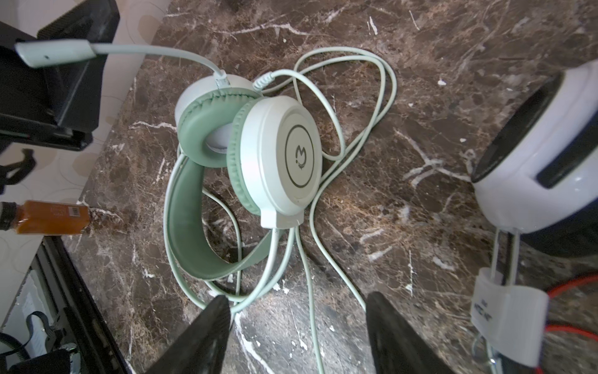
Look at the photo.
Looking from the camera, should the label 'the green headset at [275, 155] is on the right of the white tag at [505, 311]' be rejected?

yes

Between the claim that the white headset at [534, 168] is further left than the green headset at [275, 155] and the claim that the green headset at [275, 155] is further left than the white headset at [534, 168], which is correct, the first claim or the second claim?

the second claim

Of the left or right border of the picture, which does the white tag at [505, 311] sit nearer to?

right

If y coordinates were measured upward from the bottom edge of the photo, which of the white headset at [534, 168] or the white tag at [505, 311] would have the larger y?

the white headset

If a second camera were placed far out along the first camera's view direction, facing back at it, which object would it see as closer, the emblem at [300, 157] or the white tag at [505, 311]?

the emblem

